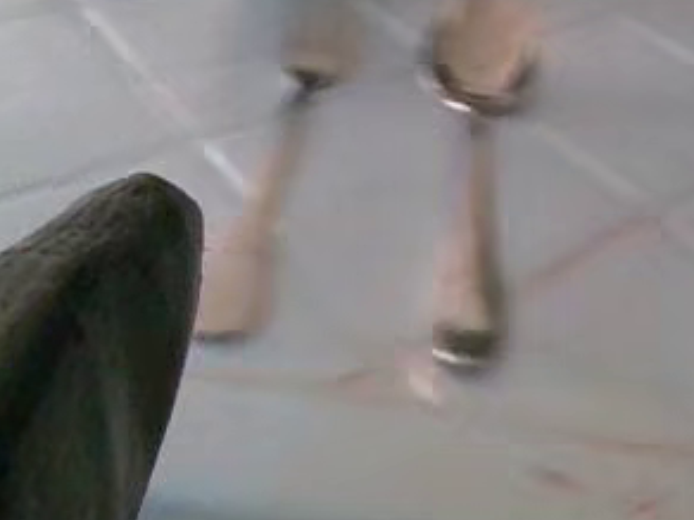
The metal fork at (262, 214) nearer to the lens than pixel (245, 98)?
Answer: yep
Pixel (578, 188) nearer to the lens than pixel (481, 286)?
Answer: nope
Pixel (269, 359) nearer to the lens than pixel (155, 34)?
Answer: yep
